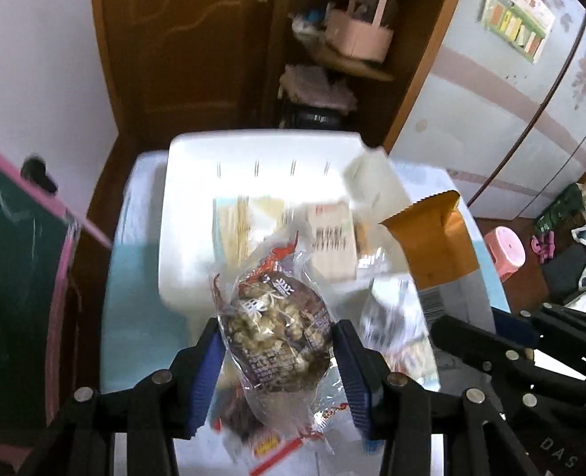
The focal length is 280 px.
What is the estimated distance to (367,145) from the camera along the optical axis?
1021 mm

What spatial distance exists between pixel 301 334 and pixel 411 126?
0.998m

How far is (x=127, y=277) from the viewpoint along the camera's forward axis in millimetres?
302

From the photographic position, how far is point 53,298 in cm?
36.2

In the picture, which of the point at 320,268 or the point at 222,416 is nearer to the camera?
the point at 222,416

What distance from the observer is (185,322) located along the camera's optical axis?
28.8cm

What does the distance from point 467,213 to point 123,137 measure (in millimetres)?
1651

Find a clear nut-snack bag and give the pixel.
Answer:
[278, 338]

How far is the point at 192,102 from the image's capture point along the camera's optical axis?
127.2 cm

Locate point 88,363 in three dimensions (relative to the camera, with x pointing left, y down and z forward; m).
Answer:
(0.728, 0.439, 0.704)

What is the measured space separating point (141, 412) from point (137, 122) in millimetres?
1630

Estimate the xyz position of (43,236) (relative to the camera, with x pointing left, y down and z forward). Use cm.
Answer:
(47.6, -1.3, 36.2)

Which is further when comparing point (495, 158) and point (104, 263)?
point (495, 158)

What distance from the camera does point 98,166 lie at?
1064mm

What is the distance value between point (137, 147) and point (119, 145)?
0.375ft

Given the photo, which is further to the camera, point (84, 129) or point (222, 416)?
point (84, 129)

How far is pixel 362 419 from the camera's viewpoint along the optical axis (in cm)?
6.9

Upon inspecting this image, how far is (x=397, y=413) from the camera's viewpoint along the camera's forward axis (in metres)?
0.062
